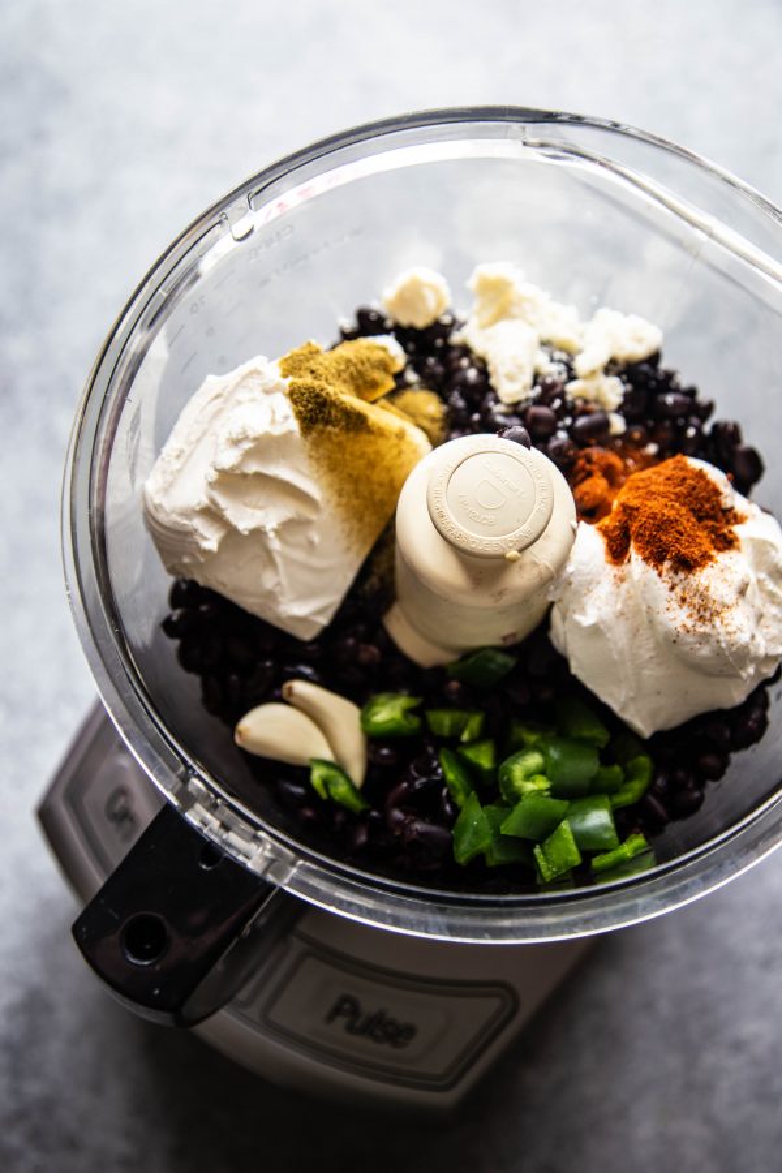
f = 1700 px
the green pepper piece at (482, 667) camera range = 486 millimetres
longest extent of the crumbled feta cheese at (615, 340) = 27 millimetres
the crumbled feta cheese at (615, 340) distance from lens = 519 millimetres
